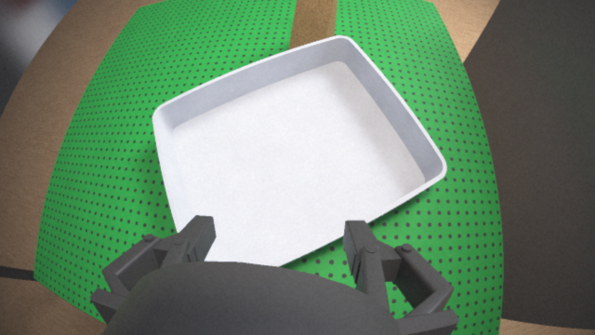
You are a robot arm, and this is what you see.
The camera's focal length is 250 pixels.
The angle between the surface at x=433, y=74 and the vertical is 90 deg.
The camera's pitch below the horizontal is 69 deg.
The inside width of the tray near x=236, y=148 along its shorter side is 23.5 cm.
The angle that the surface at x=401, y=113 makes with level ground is 90 deg.
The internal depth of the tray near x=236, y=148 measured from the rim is 5.1 cm.
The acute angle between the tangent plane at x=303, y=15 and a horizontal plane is 70 deg.
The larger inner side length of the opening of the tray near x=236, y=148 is 29.1 cm.
